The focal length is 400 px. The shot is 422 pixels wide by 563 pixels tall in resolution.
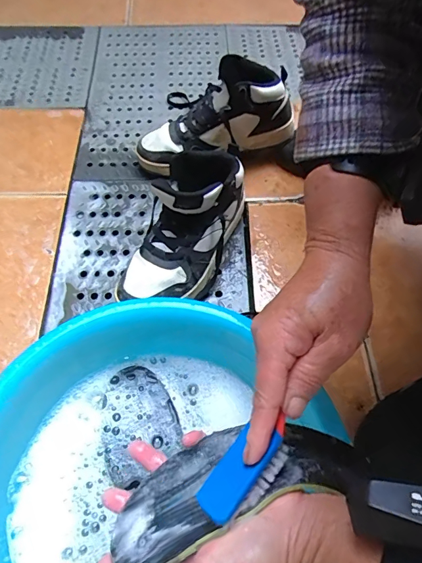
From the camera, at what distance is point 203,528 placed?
0.286 meters

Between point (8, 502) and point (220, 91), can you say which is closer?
point (8, 502)

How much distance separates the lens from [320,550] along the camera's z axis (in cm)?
25.6

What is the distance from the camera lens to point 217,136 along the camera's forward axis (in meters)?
0.624

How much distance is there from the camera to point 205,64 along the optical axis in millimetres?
768

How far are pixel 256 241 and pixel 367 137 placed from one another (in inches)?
13.87

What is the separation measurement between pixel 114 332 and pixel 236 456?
0.204m

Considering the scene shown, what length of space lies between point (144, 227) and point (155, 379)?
0.834ft

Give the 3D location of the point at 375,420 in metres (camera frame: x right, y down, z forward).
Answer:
(0.192, 0.162, 0.472)

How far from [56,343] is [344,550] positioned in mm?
305

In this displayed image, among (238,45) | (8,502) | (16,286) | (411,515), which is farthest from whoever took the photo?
(238,45)

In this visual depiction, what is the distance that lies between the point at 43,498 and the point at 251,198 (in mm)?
494

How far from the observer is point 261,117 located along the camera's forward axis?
23.74 inches

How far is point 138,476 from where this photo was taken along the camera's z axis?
421mm

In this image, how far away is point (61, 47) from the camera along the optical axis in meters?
0.727

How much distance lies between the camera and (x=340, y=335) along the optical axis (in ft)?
0.879

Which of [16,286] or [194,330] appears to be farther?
[16,286]

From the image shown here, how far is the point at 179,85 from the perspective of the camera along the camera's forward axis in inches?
29.25

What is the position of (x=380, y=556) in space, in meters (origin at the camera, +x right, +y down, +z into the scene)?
(0.101, 0.163, 0.239)

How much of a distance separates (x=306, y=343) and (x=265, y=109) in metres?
0.436

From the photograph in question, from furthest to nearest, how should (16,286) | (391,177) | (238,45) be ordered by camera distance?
1. (238,45)
2. (16,286)
3. (391,177)

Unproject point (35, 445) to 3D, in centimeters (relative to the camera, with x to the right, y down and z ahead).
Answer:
(-18.6, 17.5, 42.9)

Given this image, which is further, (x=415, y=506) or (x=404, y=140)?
(x=404, y=140)
